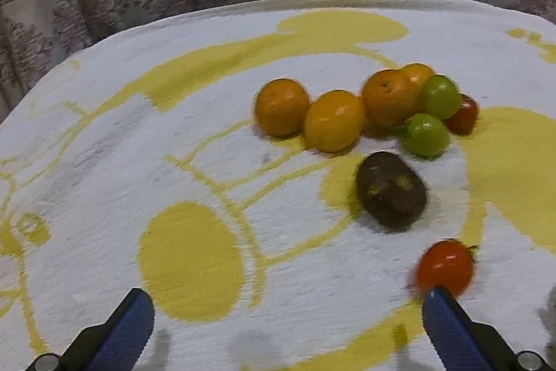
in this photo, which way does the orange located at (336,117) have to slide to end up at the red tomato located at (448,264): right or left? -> Right.
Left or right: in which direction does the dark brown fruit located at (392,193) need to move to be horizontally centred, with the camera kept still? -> Left.
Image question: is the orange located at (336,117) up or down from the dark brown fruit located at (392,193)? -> Up.
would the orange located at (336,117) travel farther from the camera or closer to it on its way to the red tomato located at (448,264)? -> Closer.
